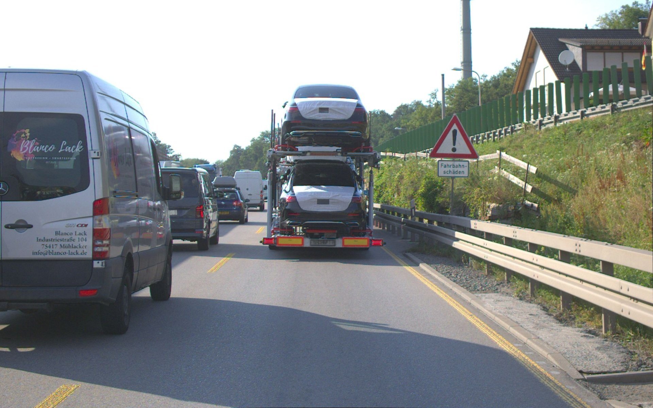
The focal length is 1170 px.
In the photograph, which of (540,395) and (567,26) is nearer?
(540,395)

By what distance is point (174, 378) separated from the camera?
9270 millimetres

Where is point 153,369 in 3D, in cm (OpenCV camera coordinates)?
(-144, 142, 980)

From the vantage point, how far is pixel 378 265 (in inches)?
897

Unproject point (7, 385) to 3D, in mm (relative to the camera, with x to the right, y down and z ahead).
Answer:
(-2411, 1403, 8860)

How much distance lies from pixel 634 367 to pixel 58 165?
5.24 meters

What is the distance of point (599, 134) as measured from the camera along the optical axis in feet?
123

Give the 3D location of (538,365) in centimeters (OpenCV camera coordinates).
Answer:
(185, 142, 1006)

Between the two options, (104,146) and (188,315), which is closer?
(104,146)

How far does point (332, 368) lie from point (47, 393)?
2.42 metres

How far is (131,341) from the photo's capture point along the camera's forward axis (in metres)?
11.4

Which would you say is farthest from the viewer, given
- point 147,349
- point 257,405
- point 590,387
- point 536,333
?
point 536,333

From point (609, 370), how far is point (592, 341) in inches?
59.0

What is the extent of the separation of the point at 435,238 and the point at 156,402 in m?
22.5

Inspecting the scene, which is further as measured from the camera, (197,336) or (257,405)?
(197,336)

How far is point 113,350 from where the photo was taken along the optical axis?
10.9 m

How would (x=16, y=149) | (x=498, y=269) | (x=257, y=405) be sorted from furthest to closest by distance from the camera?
(x=498, y=269) > (x=16, y=149) > (x=257, y=405)

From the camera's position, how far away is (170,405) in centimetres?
809

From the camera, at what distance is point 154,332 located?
40.2ft

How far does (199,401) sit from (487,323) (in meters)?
5.46

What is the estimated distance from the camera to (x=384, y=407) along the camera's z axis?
808cm

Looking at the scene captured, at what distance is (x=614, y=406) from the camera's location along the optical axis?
26.8 ft

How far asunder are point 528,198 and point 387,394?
68.9 feet
